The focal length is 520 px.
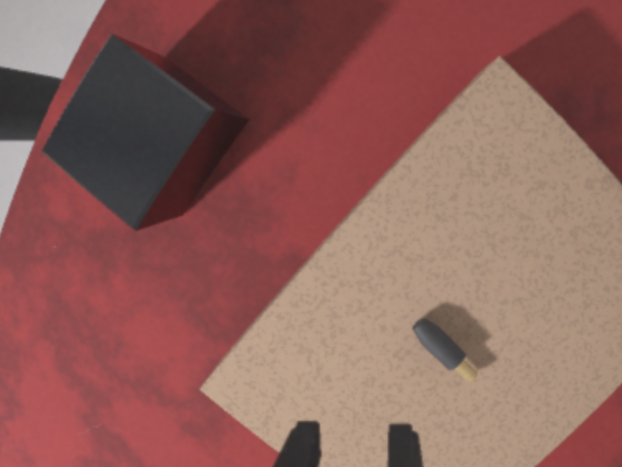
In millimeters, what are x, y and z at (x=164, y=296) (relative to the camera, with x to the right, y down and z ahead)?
(-77, 31, 263)

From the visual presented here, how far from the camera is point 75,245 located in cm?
26.6

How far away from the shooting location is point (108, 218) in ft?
0.86

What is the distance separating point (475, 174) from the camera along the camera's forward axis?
197 millimetres

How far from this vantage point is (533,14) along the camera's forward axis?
0.723ft

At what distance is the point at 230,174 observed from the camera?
250 millimetres

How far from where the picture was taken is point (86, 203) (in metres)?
0.26

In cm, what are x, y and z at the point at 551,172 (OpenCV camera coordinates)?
(9.6, -2.6, 19.3)

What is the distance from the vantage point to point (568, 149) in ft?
0.62

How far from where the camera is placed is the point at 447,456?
215 millimetres
